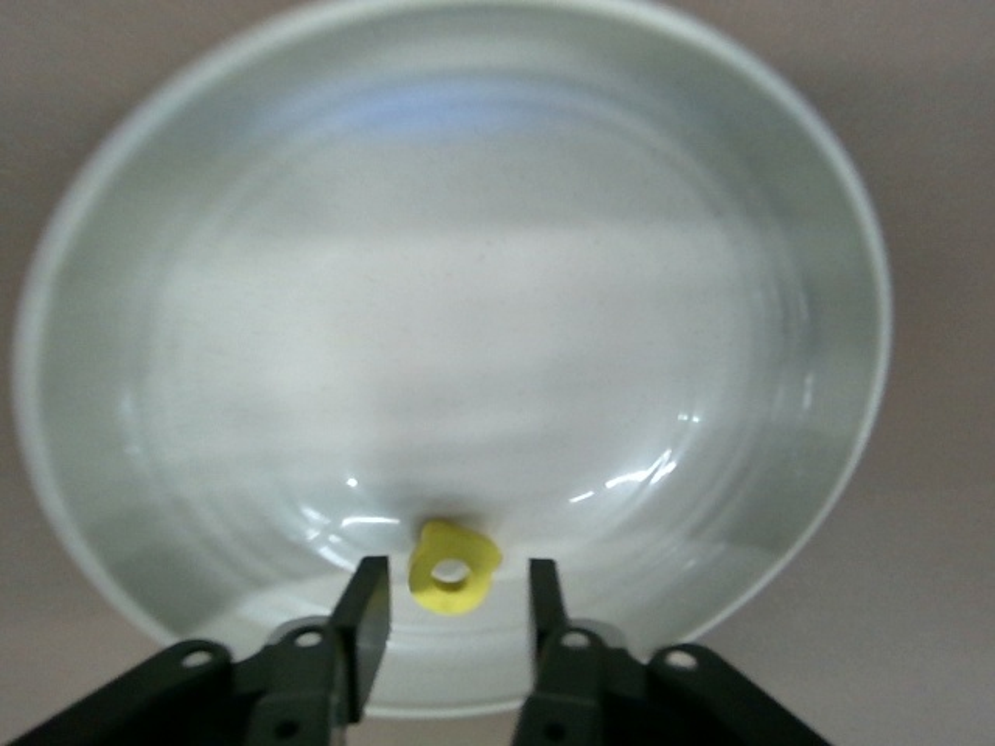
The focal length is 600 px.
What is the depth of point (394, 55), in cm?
10.7
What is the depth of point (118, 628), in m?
0.19
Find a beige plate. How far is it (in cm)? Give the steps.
Position in the image: (467, 280)
Edges: (14, 359), (888, 359)
Span in the image = 888 - 14 = 874 px
Physical span ~ 18.9 cm
Depth = focal length * physical span / span in the image = 600 * 18.9 / 874 = 13.0 cm
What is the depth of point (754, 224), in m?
0.14
